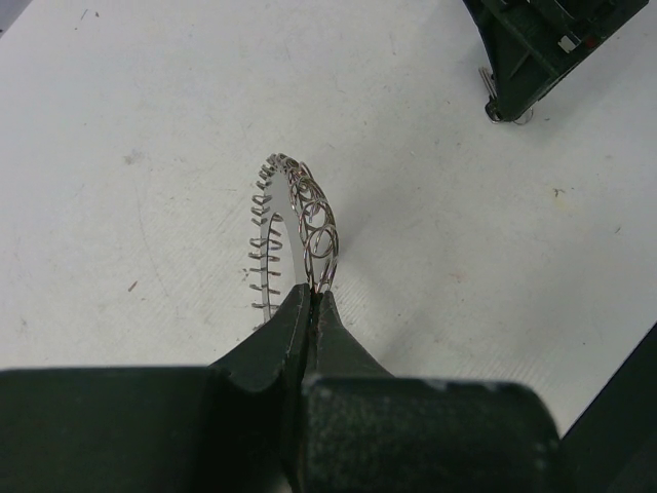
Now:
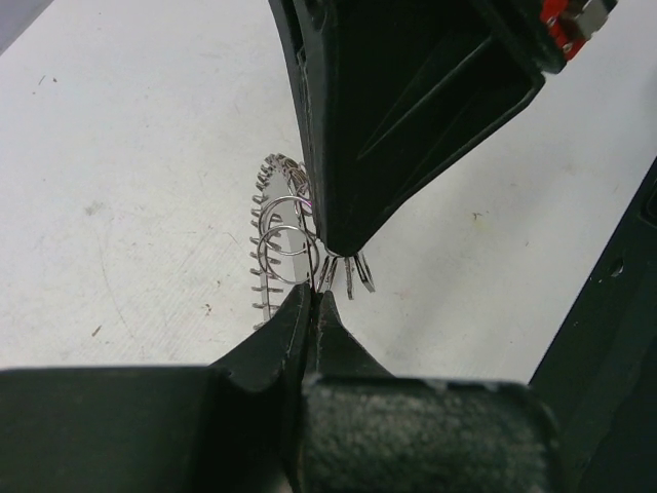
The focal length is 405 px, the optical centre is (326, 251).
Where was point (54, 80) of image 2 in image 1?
[97, 15]
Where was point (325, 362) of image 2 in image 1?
on the gripper
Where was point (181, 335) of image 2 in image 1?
[216, 299]
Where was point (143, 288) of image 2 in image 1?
[179, 245]
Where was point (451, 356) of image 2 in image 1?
[509, 352]
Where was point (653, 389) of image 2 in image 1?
out of view
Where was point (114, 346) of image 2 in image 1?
[149, 304]
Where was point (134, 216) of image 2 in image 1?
[174, 168]
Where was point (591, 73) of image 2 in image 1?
out of view
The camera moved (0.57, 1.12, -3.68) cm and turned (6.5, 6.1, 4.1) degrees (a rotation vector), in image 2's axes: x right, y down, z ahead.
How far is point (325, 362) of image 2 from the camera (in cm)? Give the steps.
In image 1: it moves with the camera, so can't triangulate
Depth ≈ 8.1 cm
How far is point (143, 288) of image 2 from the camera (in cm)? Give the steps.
In image 1: (179, 245)
Lens distortion: small
Without the rotation = (179, 245) rotated by (-6.5, -6.1, -4.1) degrees = (129, 305)
Shift in y = 305 - 288 = 17 px
Pixels from centre = 305 - 251 = 54 px
Depth = (focal length × move down - pixels from centre × move ahead) / shift = (405 × 1.12 - 54 × (-3.68)) / 17 = (453.6 - (-198.72)) / 17 = 652.32 / 17 = 38.4 cm
